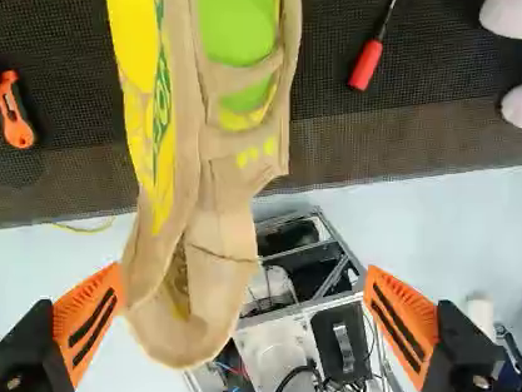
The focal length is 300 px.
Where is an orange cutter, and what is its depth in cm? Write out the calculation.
Pixel: (15, 112)
Edge pixels: (1, 75), (22, 149)
Size in pixels = √((22 - 1)² + (149 - 75)²) = 77 px
Actual size ≈ 10.0 cm
Distance from the camera = focal length × actual size / size in pixels = 300 × 10.0 / 77 = 39.0 cm
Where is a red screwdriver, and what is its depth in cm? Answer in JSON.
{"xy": [368, 63], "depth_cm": 41.0}
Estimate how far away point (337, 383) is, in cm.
80.9
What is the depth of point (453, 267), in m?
1.384
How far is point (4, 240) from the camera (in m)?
1.198
